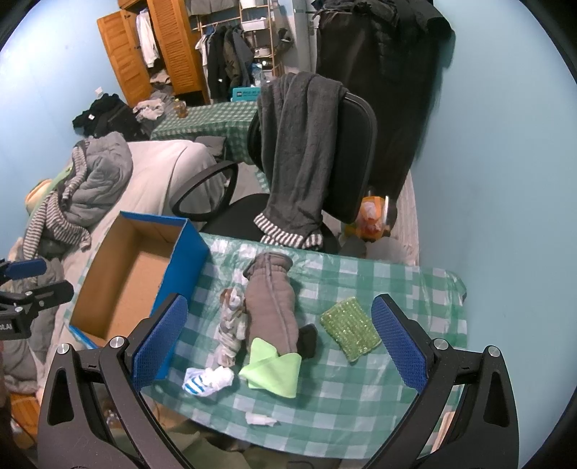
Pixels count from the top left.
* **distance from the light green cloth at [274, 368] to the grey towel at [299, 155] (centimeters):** 54.7
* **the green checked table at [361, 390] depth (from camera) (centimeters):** 28.8
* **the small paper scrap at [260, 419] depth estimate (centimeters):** 26.7
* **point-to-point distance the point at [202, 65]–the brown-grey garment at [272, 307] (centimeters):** 244.0
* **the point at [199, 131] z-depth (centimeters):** 153.6
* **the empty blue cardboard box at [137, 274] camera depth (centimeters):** 45.8
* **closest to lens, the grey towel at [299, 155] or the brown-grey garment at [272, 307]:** brown-grey garment
